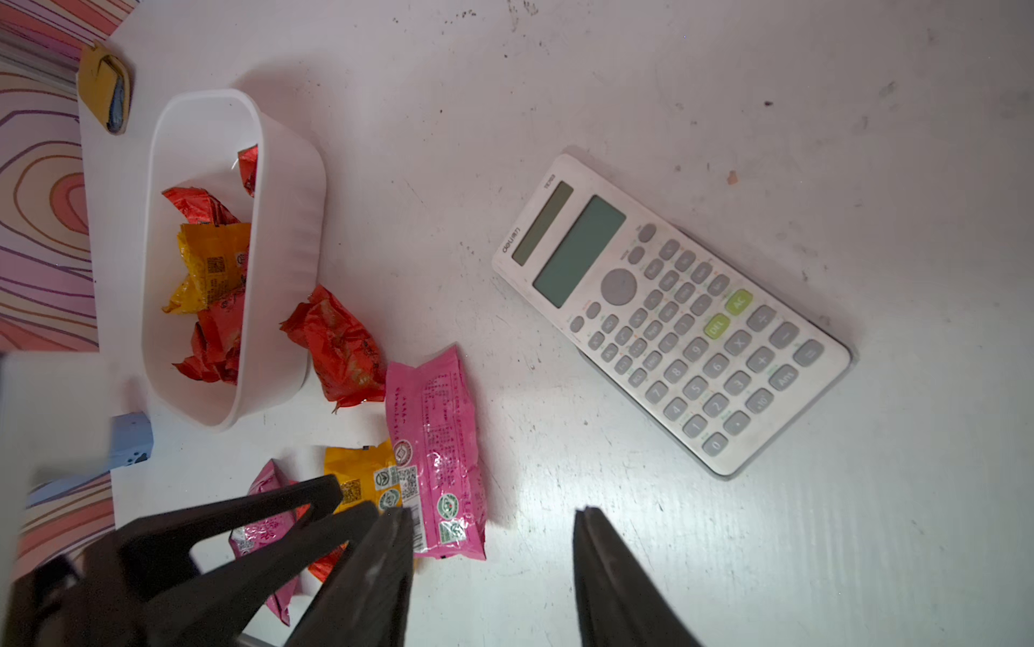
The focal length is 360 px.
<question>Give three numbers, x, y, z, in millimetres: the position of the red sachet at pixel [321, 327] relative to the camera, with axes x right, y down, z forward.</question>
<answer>(-137, 3, 273)</answer>
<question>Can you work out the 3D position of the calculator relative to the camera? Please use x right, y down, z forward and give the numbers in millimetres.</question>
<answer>(104, 13, 182)</answer>
